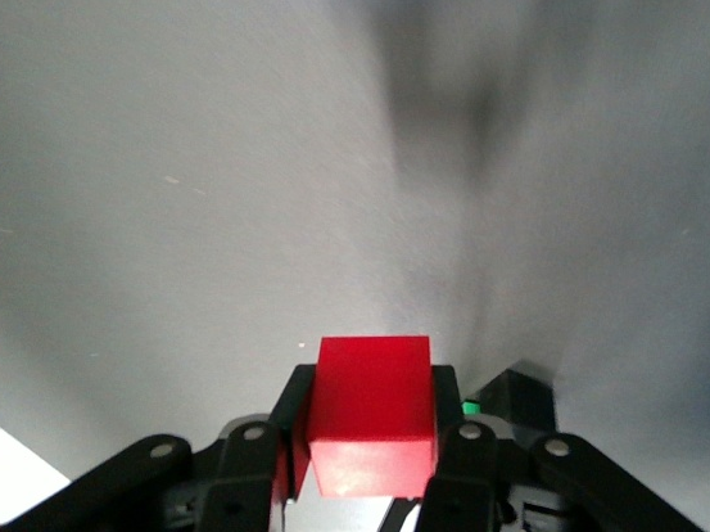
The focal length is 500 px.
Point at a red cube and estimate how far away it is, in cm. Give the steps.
Location: (371, 425)
Endpoints: (372, 337), (372, 495)
Apparent size = 495 - 337 = 158 px
True size: about 4.5 cm
Distance = focal length * true size / apparent size = 500 * 4.5 / 158 = 14.2 cm
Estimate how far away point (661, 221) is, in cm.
21.4
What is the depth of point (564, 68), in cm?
17.3
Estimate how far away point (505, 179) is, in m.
0.207
